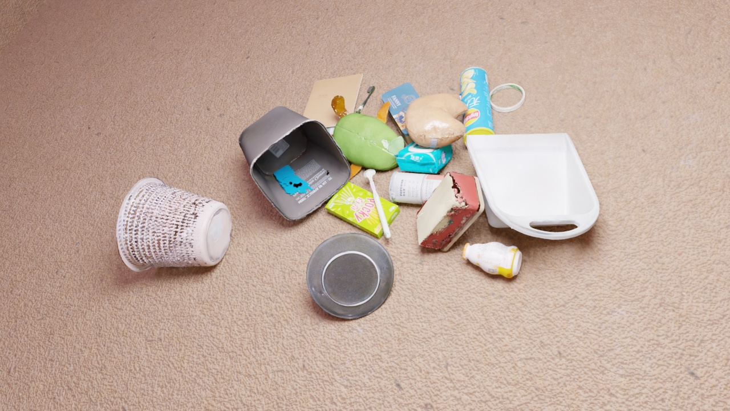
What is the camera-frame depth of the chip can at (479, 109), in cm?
124.7
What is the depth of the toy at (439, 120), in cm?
119.4
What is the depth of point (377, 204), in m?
1.161
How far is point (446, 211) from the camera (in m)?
1.001
